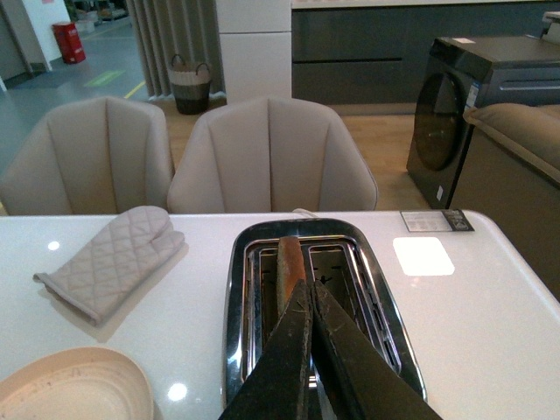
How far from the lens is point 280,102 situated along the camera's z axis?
894mm

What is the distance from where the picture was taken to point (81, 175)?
95.6cm

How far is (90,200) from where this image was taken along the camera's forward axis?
0.984m

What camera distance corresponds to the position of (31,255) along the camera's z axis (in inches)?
26.12

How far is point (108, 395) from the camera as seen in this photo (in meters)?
0.427

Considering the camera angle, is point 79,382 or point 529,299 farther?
point 529,299

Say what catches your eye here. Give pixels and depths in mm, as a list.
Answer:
- bread (289, 261): 308 mm

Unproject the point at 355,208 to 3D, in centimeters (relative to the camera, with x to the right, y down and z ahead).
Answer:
(18.3, -1.3, 84.5)

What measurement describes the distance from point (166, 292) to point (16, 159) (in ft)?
2.070

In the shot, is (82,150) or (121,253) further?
(82,150)

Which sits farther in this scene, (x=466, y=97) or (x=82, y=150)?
(x=466, y=97)

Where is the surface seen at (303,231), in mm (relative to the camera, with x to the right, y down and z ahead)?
(26, 20, 400)

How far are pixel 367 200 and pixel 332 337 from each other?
2.567 feet

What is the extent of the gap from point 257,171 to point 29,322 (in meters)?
0.576

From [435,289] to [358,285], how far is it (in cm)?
31.1

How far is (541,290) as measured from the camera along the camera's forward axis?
582 millimetres

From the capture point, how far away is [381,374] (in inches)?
2.57

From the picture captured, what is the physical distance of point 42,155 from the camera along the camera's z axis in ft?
2.978
